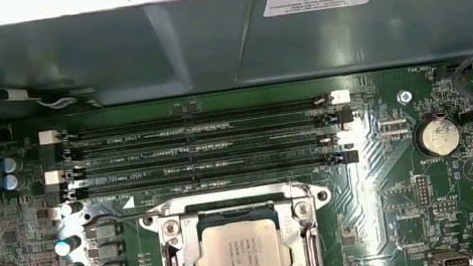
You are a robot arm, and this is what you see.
Prompt: Quick check: width of the coin battery? No need to be exact. Spell it out.
Response: twenty-five millimetres

Prompt: From this vantage point, how far off is the cpu cover? No need to be exact. Spell it out.
Response: two hundred seven millimetres

